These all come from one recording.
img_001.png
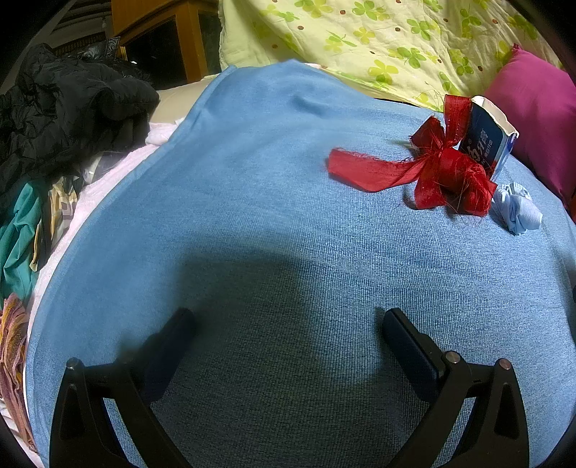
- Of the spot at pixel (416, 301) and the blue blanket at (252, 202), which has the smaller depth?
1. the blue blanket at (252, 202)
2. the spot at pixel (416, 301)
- 2
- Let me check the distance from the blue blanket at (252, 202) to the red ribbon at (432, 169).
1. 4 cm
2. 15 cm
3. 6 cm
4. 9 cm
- 2
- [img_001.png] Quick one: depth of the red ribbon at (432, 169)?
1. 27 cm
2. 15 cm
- 2
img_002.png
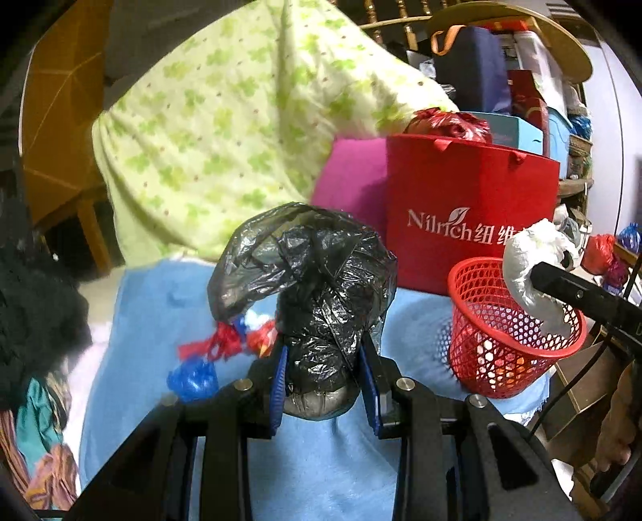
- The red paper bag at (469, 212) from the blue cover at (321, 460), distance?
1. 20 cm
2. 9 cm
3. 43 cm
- 3
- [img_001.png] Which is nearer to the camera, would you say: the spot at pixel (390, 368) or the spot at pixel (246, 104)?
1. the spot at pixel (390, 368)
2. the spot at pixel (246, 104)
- 1
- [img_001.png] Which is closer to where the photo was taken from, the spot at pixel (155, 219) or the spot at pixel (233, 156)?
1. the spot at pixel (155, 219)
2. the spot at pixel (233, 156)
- 1
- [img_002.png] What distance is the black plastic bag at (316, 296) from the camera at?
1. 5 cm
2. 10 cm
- 2
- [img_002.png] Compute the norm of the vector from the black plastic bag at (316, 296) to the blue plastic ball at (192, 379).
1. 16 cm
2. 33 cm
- 2
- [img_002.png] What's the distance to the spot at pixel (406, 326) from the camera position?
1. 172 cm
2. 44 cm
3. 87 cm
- 2
